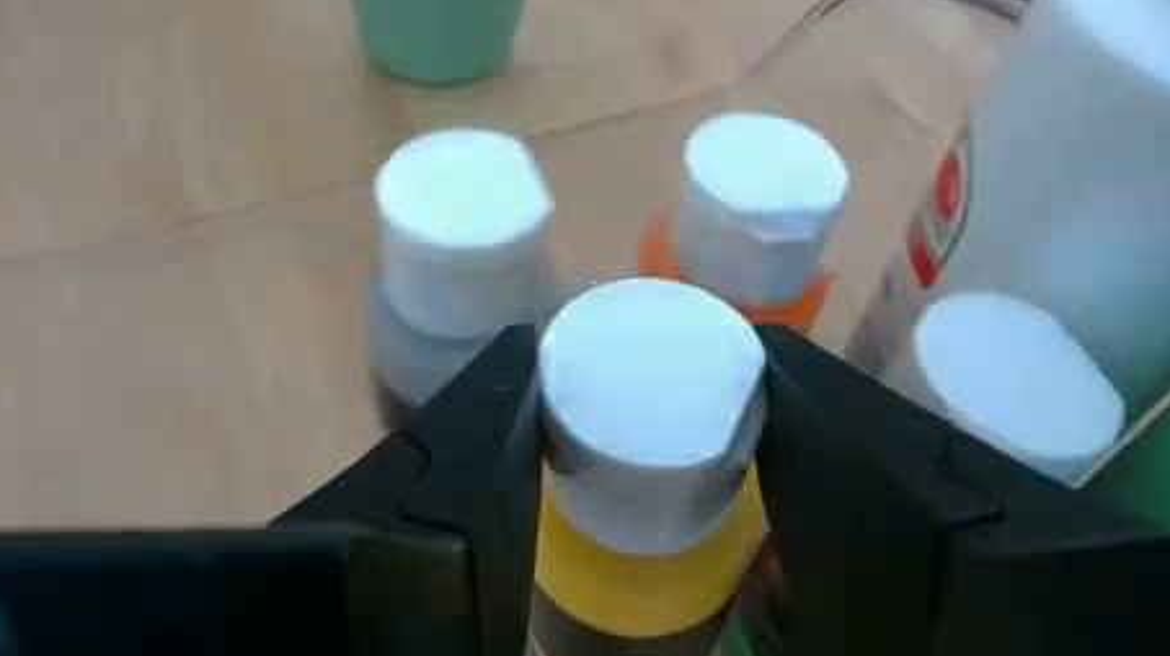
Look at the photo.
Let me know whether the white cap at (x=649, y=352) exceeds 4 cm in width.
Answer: no
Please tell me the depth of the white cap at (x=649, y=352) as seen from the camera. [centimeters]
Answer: 8.9 cm
